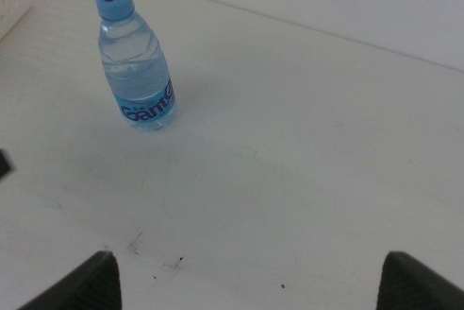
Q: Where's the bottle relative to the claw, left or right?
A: left
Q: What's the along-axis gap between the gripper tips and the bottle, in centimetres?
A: 33.0
